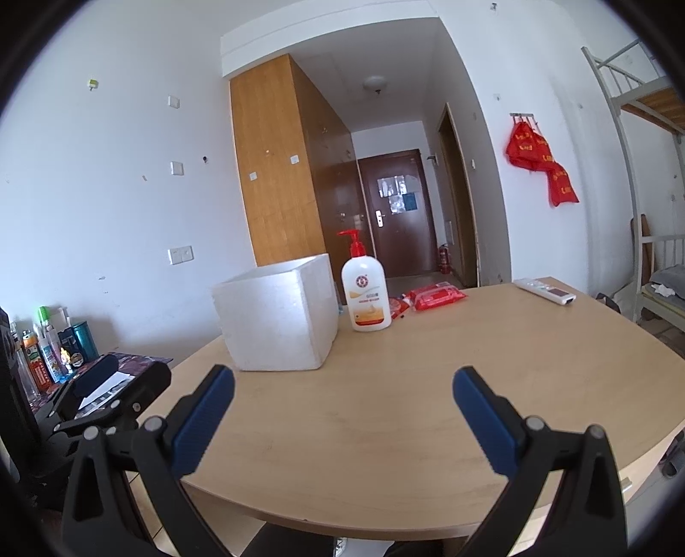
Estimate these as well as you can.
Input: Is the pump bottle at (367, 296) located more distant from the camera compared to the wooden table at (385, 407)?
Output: Yes
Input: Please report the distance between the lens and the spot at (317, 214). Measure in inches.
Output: Close to 71.0 inches.
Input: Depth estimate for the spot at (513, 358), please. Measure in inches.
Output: About 11.9 inches from the camera.
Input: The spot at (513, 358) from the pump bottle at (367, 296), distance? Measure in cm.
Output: Close to 28.4 centimeters.
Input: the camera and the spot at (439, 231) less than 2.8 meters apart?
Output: No
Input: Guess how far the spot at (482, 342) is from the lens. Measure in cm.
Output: Its depth is about 36.8 centimeters.
